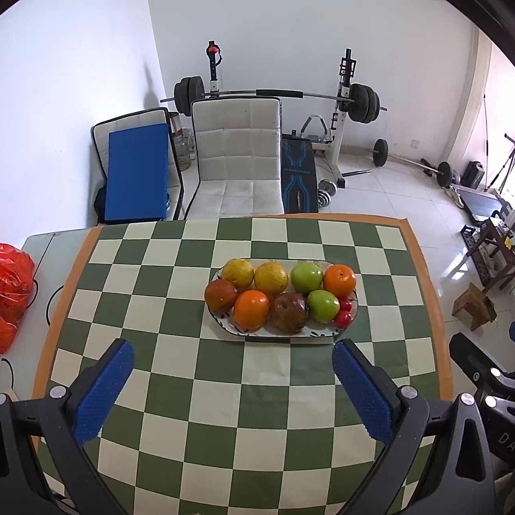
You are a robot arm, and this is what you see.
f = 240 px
To carry the dark red fruit at (221,295) over to the green apple at (306,276), should the arm head toward the right side of the frame?
=> yes
With a horizontal ruler's zero at the left edge of the photo, which has the larger reading, the orange at (339,280) or the dark red fruit at (221,295)?
=> the orange
